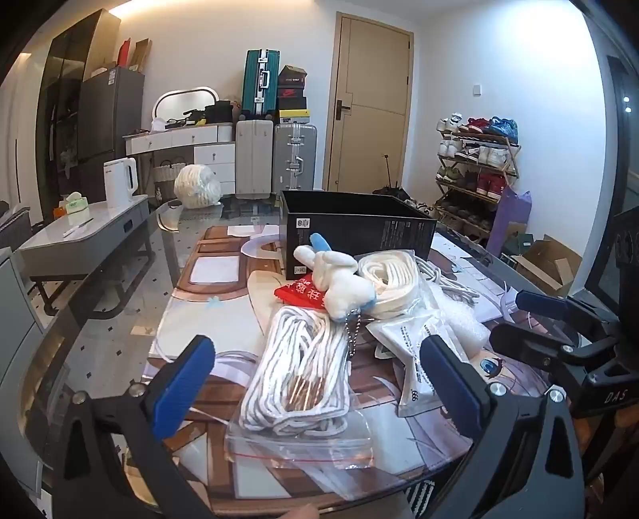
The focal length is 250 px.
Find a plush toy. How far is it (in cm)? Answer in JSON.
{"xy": [349, 292], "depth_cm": 16.8}
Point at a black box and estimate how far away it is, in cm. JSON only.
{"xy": [356, 224], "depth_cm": 24.8}
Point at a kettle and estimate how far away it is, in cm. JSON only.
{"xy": [120, 173], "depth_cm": 78.3}
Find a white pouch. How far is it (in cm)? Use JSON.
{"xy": [402, 334], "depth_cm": 17.0}
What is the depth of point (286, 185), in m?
1.93
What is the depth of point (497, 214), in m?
1.22
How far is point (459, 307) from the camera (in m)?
0.20
